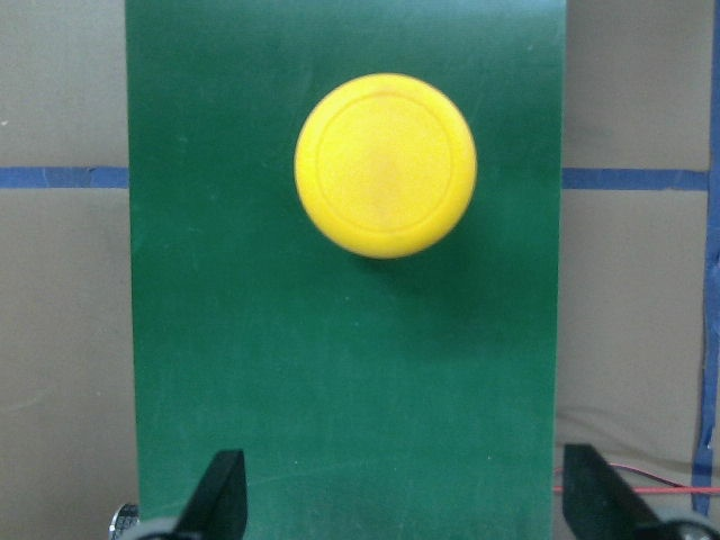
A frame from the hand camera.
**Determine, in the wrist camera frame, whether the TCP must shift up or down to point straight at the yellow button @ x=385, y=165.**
Should be up.

